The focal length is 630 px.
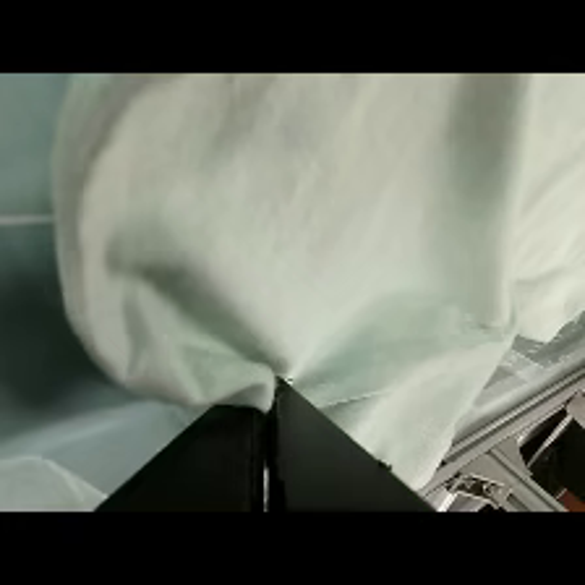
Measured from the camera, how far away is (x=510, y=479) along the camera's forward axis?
0.394 m

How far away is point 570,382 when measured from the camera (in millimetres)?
478

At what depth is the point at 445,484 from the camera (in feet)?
1.245

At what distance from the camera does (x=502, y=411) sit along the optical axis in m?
0.418

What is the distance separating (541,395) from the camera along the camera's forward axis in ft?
1.474

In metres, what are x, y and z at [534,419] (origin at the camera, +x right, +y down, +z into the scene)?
(0.189, 0.085, 0.453)

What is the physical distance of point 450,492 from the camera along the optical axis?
38.0 centimetres

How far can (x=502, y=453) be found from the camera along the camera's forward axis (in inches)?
16.11

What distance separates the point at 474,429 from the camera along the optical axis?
1.305 ft

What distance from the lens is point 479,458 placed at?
39.8 cm
